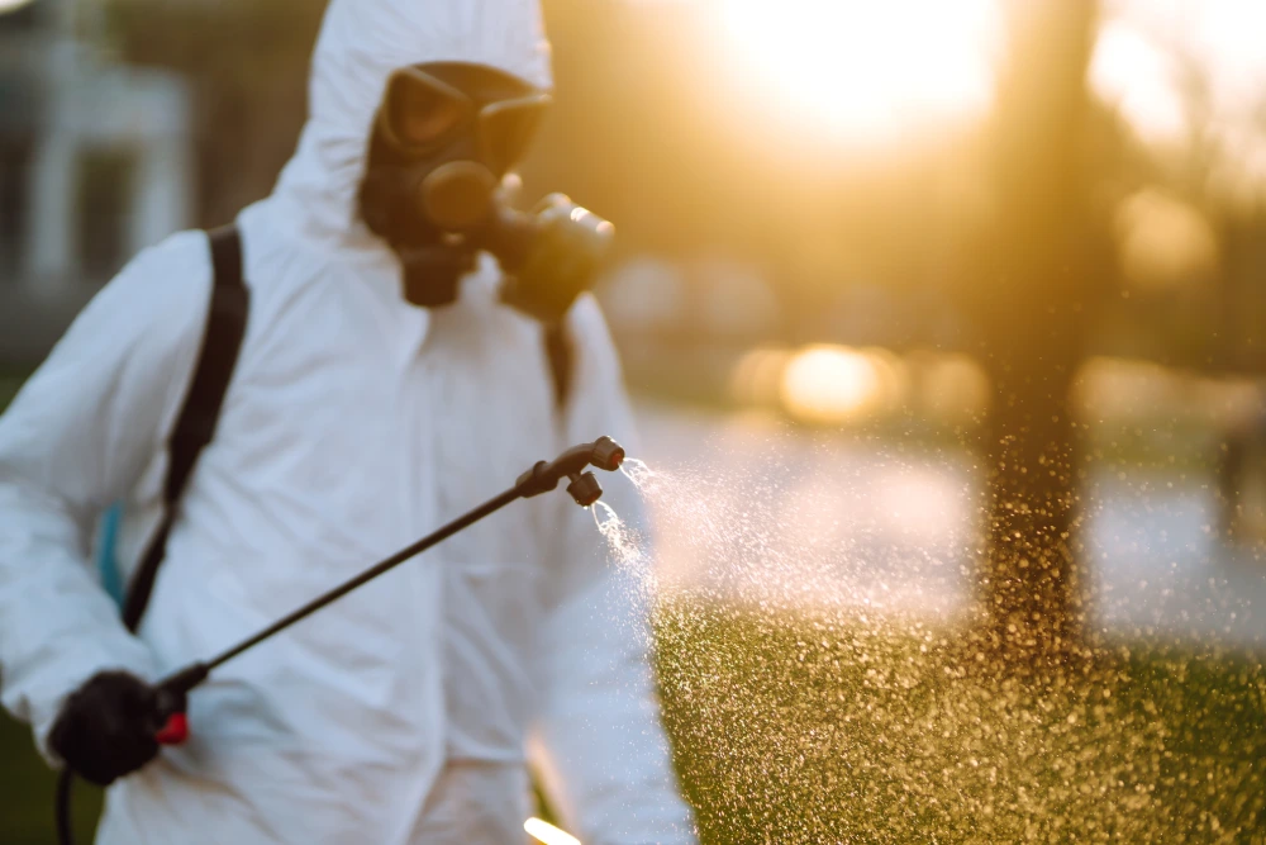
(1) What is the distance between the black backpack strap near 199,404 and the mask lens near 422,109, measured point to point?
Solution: about 0.34 metres
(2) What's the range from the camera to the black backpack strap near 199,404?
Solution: about 1.92 metres
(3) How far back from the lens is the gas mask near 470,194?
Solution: about 1.93 metres
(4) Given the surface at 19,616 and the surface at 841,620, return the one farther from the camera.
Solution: the surface at 19,616
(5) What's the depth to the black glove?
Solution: about 1.75 metres
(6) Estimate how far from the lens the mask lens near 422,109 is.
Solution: about 1.96 metres
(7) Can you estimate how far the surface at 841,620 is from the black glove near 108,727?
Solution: about 0.78 metres
